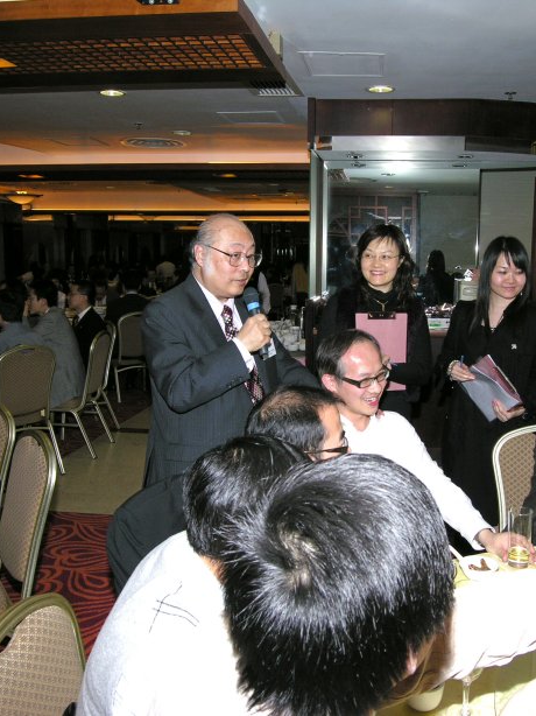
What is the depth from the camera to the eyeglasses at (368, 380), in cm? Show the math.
Opposite edges: (342, 381), (389, 371)
True size parallel to the image plane ≈ 14.8 cm
Size in the image = sqrt((389 - 342)^2 + (381 - 371)^2) = 48 px
Focal length ≈ 660 px
Distance from the camera = focal length * true size / size in the image = 660 * 14.8 / 48 = 203.5 cm
